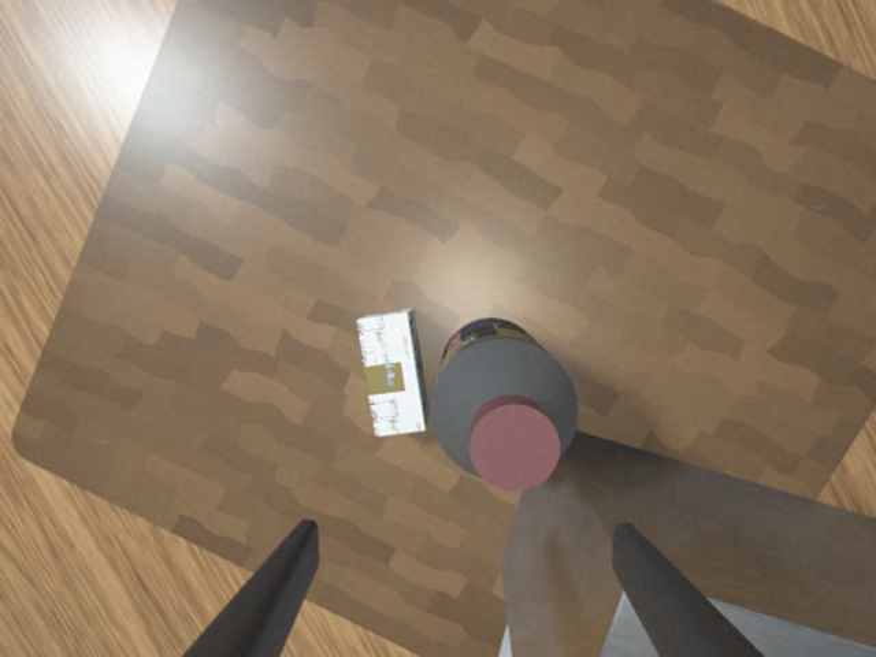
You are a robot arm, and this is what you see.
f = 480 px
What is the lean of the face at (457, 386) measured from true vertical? Approximately 33 degrees.
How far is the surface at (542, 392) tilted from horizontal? Approximately 57 degrees.
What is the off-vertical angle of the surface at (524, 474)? Approximately 90 degrees.
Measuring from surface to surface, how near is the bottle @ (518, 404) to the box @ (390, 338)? Approximately 1 centimeter.
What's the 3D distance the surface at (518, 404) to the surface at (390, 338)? Approximately 12 centimeters.
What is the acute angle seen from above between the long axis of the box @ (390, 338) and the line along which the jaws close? Approximately 82 degrees.
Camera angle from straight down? Approximately 7 degrees.
